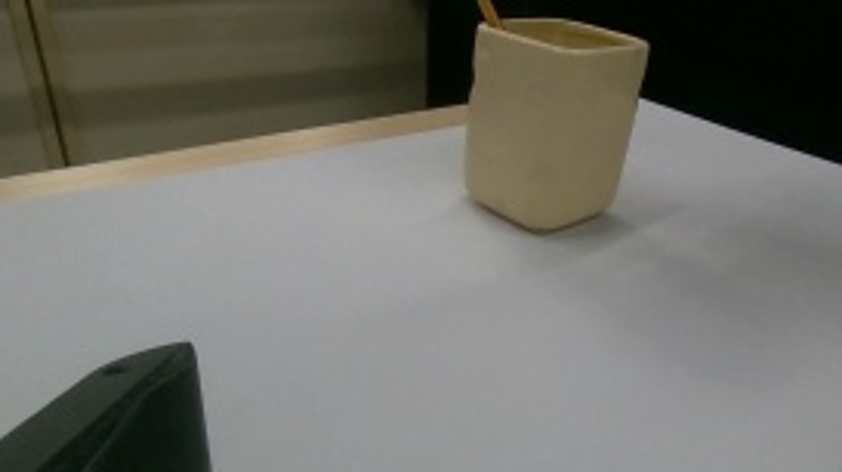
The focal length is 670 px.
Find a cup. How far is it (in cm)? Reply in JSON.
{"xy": [556, 66], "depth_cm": 35.7}
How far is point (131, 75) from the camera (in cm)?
141.4
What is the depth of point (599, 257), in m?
0.398
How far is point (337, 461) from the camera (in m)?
0.242
